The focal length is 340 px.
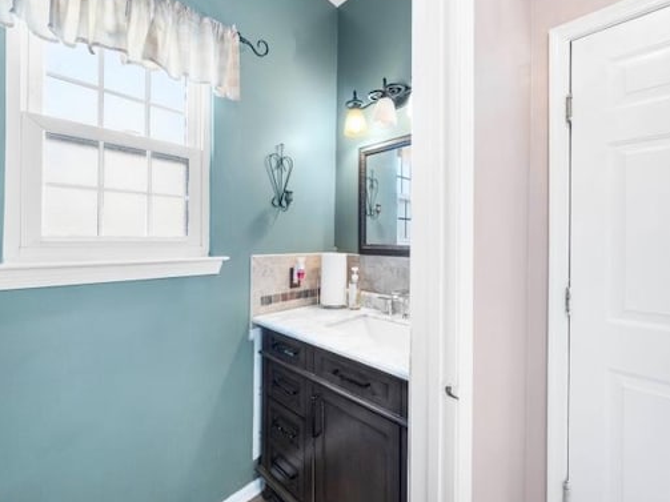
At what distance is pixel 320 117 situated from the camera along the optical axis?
210cm

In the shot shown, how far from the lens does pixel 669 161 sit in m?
0.95

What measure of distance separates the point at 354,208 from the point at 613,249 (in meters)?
1.33

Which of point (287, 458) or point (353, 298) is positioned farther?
point (353, 298)

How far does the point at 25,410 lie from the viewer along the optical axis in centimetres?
125

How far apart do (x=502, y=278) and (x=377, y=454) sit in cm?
74

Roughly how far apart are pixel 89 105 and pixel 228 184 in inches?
23.2

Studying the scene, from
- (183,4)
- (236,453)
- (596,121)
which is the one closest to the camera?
(596,121)

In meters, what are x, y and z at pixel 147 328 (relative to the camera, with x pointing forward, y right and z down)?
(1.49, -0.78, 0.32)

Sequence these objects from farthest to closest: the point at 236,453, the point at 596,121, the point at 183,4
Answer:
the point at 236,453 > the point at 183,4 > the point at 596,121

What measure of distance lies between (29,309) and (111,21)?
1.06 m

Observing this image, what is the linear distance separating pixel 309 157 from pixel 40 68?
119 cm

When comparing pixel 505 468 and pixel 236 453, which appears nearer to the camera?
pixel 505 468

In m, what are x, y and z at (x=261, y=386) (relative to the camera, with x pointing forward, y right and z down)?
(1.84, -0.38, 0.71)

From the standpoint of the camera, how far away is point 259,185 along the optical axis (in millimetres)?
1821

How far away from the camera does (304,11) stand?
200 centimetres

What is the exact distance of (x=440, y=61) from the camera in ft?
2.73

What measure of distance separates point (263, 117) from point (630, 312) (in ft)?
5.95

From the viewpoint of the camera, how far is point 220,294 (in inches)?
67.0

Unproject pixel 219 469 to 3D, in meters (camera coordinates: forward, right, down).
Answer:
(1.71, -0.55, 1.06)

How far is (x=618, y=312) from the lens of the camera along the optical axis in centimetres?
107

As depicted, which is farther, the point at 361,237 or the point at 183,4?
the point at 361,237

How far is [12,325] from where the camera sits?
47.7 inches
